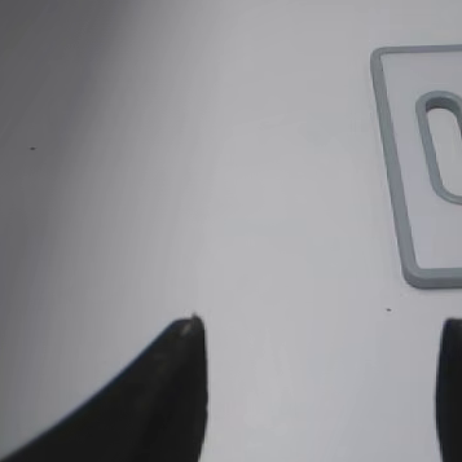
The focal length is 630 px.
If this image were rotated 180 degrees, which side of the gripper would the grey handle be on, right or left?
Left
After exchanging the two side halves of this picture, would the left half contain the grey handle?
Yes
